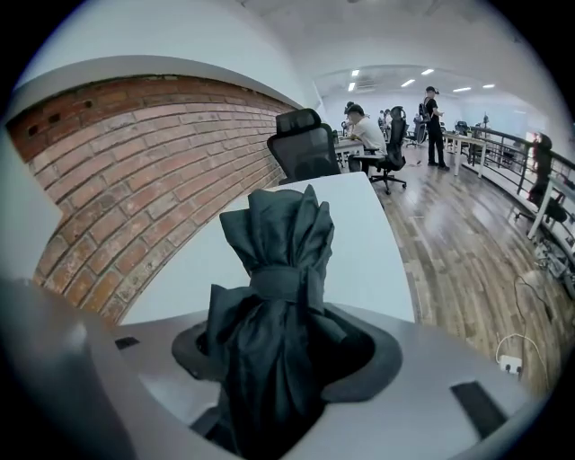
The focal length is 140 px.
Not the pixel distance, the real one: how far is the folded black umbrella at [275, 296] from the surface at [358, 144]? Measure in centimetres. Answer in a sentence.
The straight-line distance between the folded black umbrella at [275, 296] and the surface at [358, 144] is 166.6 cm.
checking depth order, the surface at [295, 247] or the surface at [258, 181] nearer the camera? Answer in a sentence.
Comparing the surface at [295, 247] with the surface at [258, 181], the nearer to the camera is the surface at [295, 247].
